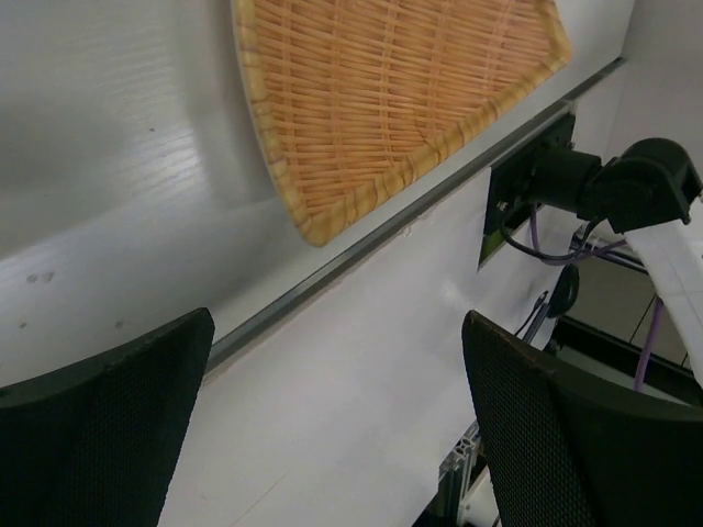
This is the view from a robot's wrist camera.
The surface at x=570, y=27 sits 43.1 centimeters from the camera.
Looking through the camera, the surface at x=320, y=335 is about 30.1 centimeters away.
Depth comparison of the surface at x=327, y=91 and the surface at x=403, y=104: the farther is the surface at x=403, y=104.
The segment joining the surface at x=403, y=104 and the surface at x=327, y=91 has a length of 6.0 centimeters.
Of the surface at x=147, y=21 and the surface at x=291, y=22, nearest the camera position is the surface at x=147, y=21.
